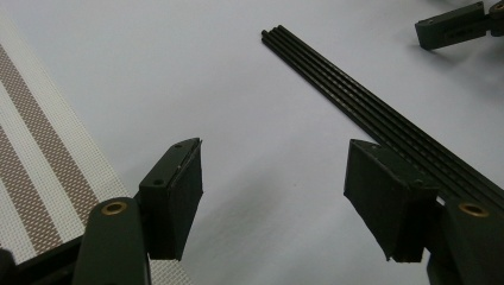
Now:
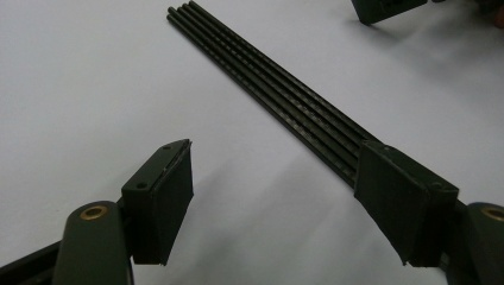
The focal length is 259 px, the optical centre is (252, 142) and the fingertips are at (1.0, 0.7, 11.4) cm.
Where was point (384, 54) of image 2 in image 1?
[443, 75]
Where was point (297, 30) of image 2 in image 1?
[366, 50]
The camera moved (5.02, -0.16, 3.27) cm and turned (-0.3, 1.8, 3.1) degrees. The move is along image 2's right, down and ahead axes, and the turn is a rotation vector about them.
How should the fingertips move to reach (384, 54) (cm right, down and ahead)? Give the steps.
In image 1: (443, 75)
Lens distortion: small
With the camera's turn undone = (443, 75) rotated by (0.3, -1.8, -3.1) degrees = (427, 65)
Disparity in x = 427 - 384 = 43 px
Pixels from centre = 427 - 252 = 175 px
Depth = (focal length × move right - pixels from centre × move ahead) / disparity = (259 × 5.02 - 175 × 3.27) / 43 = (1300.18 - 572.25) / 43 = 727.93 / 43 = 16.9 cm
Right of the camera ≈ 8.7 cm
Down from the camera ≈ -5.9 cm
From the fingertips = (right, down, depth) - fingertips = (8.7, -5.9, 16.9) - (1.0, 0.7, 11.4) = (7.7, -6.6, 5.5) cm
Between the fingers? no
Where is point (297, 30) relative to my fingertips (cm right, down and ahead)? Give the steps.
In image 1: (366, 50)
Lens distortion: small
With the camera's turn undone = (366, 50) rotated by (0.3, -1.8, -3.1) degrees = (352, 44)
Disparity in x = 352 - 297 = 55 px
Pixels from centre = 352 - 252 = 100 px
Depth = (focal length × move right - pixels from centre × move ahead) / disparity = (259 × 5.02 - 100 × 3.27) / 55 = (1300.18 - 327) / 55 = 973.18 / 55 = 17.7 cm
Right of the camera = (x - centre x) × depth / focal length = (297 - 252) × 17.7 / 259 = 3.1 cm
Down from the camera = (y - centre y) × depth / focal length = (30 - 142) × 17.7 / 259 = -7.7 cm
From the fingertips = (right, down, depth) - fingertips = (3.1, -7.7, 17.7) - (1.0, 0.7, 11.4) = (2.1, -8.4, 6.3) cm
Between the fingers? no
